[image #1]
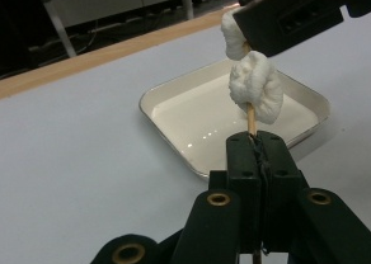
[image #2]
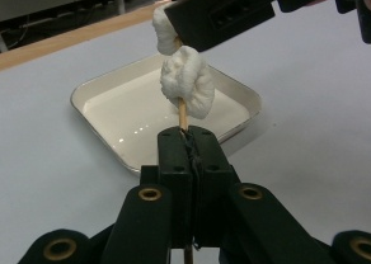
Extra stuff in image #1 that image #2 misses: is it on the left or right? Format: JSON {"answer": "left"}
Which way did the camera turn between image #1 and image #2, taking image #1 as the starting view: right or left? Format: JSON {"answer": "right"}
